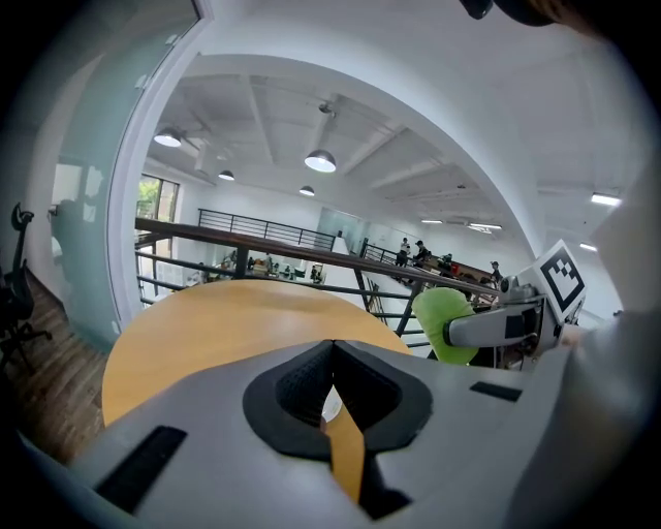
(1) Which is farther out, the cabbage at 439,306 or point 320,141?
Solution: point 320,141
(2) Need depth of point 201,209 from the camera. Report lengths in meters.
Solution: 5.39 metres
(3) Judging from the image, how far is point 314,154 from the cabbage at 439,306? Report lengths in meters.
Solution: 2.78 metres
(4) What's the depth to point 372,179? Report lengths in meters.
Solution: 5.99 metres
